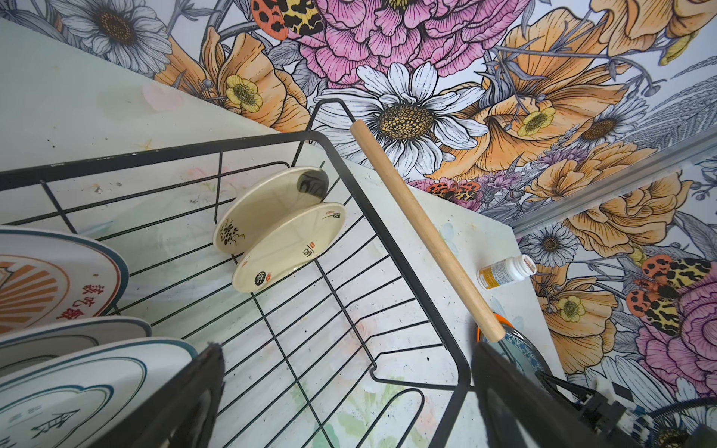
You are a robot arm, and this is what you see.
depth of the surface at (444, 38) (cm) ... 36.0
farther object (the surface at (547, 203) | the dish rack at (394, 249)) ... surface at (547, 203)
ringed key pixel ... Not in the image
